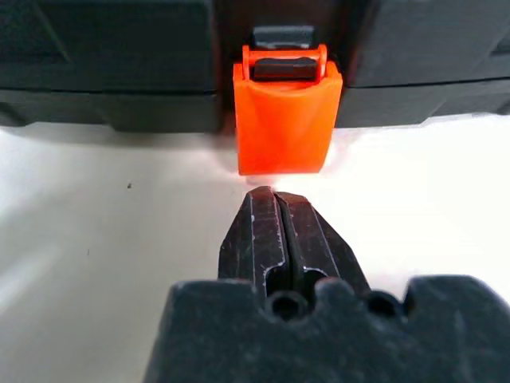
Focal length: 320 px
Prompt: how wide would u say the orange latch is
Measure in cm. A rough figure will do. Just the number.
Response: 3

